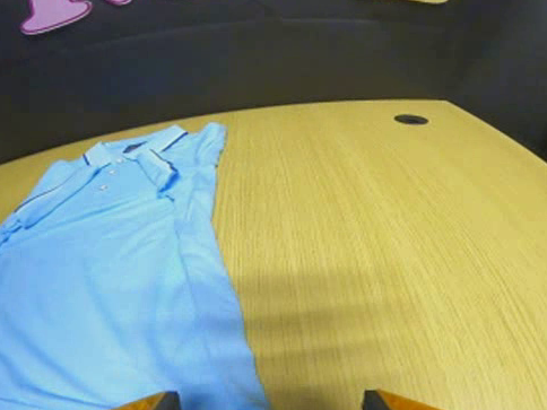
depth to the point at (185, 392):
17.4 centimetres.
depth to the bench @ (445, 271):
24.7 centimetres.
depth to the point at (309, 180):
39.2 centimetres.
depth to the point at (493, 333):
18.8 centimetres.
depth to the point at (288, 233):
31.0 centimetres.
depth to the point at (55, 108):
57.7 centimetres.
the point at (146, 165) compared to the point at (452, 325), nearer:
The point at (452, 325).
estimated 3D distance, the bench @ (445, 271) to the point at (309, 180):
19.7 centimetres.
